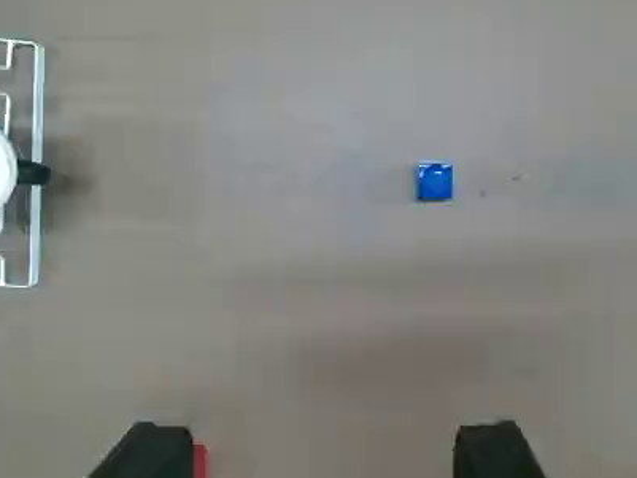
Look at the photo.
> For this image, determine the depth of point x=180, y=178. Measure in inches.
23.1 in
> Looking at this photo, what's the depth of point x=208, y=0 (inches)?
22.4 in
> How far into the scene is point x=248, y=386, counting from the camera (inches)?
23.7 in
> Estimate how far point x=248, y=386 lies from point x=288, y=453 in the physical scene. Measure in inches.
3.0 in
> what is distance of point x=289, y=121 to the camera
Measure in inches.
22.6 in
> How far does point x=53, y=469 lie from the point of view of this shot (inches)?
24.6 in
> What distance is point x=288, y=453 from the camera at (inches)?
23.8 in
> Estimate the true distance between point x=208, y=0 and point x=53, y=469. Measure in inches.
18.8 in
